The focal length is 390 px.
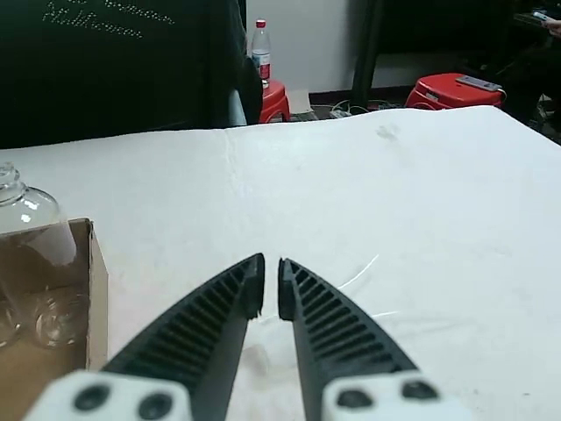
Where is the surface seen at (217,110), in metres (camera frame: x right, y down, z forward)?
(-0.117, -0.163, 0.647)

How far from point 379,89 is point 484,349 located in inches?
82.89

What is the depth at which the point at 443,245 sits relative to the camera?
0.32 metres

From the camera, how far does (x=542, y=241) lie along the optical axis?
0.32m

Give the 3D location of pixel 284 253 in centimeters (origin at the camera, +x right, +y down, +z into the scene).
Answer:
(-0.4, 3.3, 30.6)

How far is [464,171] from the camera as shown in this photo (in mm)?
402

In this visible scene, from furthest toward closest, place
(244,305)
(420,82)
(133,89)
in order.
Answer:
(420,82) > (133,89) > (244,305)

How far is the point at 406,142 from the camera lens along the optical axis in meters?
0.45

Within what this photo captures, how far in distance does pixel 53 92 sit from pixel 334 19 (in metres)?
1.70

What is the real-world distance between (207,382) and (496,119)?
0.52 meters

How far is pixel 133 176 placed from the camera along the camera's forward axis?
383 millimetres

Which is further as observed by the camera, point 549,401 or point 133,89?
point 133,89

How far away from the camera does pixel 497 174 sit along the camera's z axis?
1.312ft

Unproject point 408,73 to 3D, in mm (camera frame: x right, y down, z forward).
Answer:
(648, -752, 2169)

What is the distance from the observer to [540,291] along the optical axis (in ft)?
0.92

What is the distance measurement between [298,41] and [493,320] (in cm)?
191.6

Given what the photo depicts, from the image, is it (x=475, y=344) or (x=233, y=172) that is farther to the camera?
(x=233, y=172)

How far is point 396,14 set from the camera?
6.184 ft

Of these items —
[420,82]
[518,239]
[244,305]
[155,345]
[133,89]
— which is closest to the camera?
[155,345]

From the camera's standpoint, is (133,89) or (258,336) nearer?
(258,336)

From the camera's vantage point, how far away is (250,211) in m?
0.34

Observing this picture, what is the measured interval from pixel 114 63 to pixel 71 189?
0.760 feet

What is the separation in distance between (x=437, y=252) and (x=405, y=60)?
2055 mm
